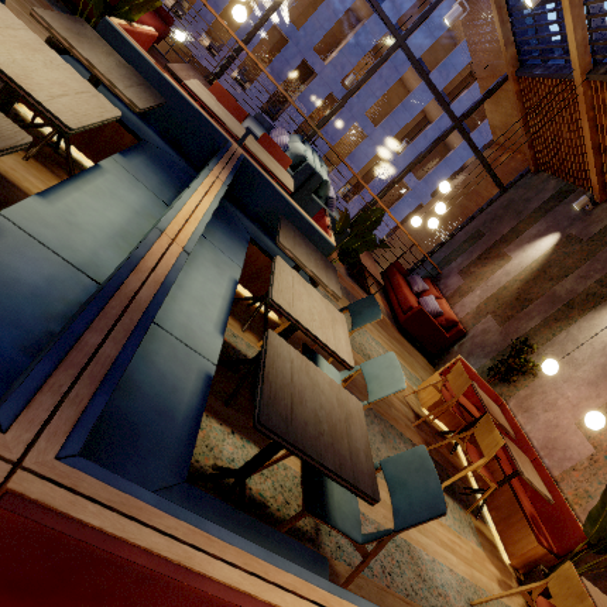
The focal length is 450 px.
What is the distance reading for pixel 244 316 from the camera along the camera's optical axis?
3.84 m

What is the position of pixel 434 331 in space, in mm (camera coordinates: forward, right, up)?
(8076, 2427, -526)

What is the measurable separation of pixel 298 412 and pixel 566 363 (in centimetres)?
571

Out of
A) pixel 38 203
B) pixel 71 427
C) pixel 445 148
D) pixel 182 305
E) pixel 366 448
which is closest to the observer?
pixel 71 427

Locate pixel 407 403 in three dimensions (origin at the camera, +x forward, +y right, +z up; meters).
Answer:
(5.52, 1.33, -1.27)

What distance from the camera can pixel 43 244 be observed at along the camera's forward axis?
1.94 metres

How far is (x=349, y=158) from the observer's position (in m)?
26.8

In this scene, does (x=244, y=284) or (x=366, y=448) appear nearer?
(x=366, y=448)

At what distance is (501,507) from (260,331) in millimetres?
3477

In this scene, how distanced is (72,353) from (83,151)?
9.81 feet

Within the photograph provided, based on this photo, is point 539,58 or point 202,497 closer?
point 202,497

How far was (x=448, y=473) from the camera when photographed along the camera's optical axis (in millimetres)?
4854

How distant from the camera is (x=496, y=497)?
4.89 meters

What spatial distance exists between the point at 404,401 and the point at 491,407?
3.60ft

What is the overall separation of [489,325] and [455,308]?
1198 mm

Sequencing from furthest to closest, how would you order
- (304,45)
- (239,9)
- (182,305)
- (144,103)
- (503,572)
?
(304,45)
(239,9)
(503,572)
(144,103)
(182,305)

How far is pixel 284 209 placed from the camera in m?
4.24

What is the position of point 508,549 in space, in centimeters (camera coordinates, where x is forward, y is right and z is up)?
(437, 220, -264)

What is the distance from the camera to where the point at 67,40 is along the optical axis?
2760 mm

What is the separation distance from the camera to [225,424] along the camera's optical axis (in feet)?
8.74

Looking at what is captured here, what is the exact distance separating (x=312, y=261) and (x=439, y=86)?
25532 mm

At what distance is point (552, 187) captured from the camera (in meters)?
9.20

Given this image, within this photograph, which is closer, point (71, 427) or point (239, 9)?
point (71, 427)
